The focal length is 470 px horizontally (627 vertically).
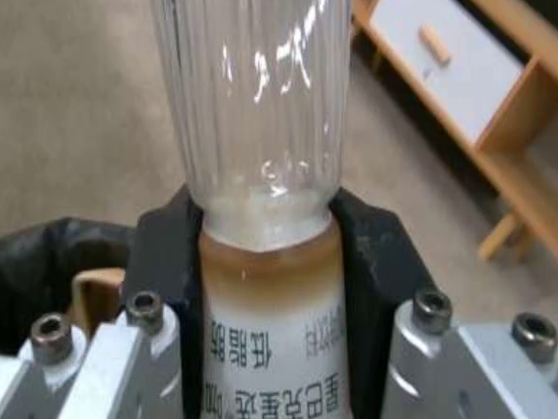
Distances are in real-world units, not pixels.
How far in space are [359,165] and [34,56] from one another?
84.8 cm

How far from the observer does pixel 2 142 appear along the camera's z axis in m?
0.78

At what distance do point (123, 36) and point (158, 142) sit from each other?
1.023 feet

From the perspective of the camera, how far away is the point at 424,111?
5.746ft

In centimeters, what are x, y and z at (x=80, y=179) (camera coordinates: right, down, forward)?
(-36.5, -4.1, 81.3)

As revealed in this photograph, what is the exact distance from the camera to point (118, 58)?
108.5cm

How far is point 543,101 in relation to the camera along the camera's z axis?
134.4 centimetres

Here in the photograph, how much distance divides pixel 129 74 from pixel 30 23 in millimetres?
240

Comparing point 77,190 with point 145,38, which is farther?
point 145,38

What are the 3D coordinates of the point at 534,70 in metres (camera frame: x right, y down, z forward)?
(0.620, -0.256, 1.227)

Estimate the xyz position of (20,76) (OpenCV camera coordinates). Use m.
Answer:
(-0.529, -0.206, 0.892)

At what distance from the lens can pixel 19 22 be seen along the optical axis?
3.248ft

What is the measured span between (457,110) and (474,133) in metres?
0.07

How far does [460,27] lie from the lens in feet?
4.43

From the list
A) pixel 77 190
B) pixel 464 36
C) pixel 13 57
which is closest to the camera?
pixel 77 190

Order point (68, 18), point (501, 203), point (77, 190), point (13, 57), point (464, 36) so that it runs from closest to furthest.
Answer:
point (77, 190), point (13, 57), point (68, 18), point (464, 36), point (501, 203)

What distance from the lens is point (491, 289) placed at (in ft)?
4.14

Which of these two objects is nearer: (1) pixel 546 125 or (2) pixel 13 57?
(2) pixel 13 57

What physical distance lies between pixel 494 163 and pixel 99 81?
1.03 metres

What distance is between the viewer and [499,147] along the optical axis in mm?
1376

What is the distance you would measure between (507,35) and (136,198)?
101.0 cm

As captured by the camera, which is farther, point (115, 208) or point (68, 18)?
point (68, 18)

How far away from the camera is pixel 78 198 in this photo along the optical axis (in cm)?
78.8
